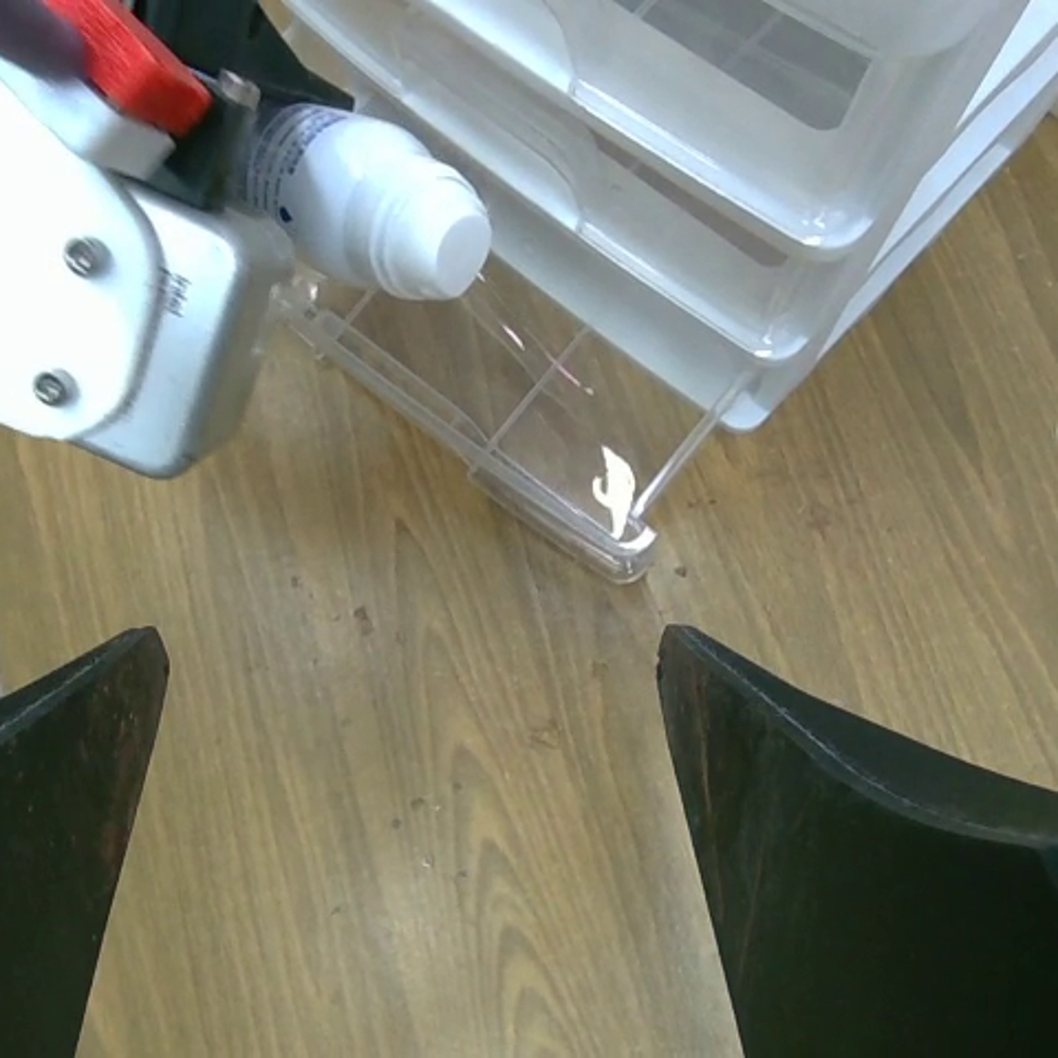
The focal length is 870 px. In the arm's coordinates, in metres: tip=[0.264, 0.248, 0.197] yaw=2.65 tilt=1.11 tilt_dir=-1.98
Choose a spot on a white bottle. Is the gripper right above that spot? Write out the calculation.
White bottle: pixel (380, 214)
Spot straight below the gripper: (505, 695)
Gap right in the image ≈ -0.012 m
Gap up in the image ≈ 0.105 m
Image right, in the arm's axes = (cos(yaw), sin(yaw)) = (cos(2.65), sin(2.65)) = (-0.882, 0.472)
Image up, in the arm's axes = (-sin(yaw), cos(yaw)) = (-0.472, -0.882)
Move = gap right · image right + gap up · image up = -0.012 · (-0.882, 0.472) + 0.105 · (-0.472, -0.882) = (-0.039, -0.098) m
New position = tip + move = (0.264, 0.248) + (-0.039, -0.098) = (0.225, 0.150) m
Distance to move = √((-0.039)² + (-0.098)²) = 0.105 m
Lined up (within 0.02 m)? 0.105 ≥ 0.02, so no
